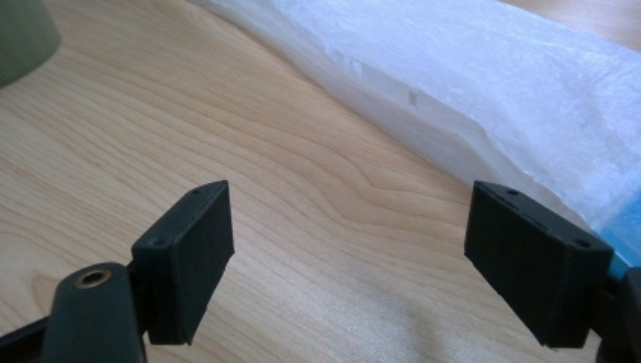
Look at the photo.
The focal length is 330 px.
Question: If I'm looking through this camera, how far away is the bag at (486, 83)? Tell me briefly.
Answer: I'd estimate 0.225 m.

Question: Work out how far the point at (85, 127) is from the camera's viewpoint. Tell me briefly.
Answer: It's about 0.208 m away.

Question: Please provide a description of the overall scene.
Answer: The photo shows a light wood-grain surface viewed from above, with two black gripper jaws positioned at the lower left and lower right. A whitish, translucent plastic item with a blue area extends across the upper right. Part of a dull green, rounded object is visible in the upper left corner.

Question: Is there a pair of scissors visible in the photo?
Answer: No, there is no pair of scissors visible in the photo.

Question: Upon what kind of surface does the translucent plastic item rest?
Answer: A wood-grain surface

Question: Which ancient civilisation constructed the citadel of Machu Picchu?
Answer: The Inca civilisation

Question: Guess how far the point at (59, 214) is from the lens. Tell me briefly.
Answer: The depth is 0.162 m.

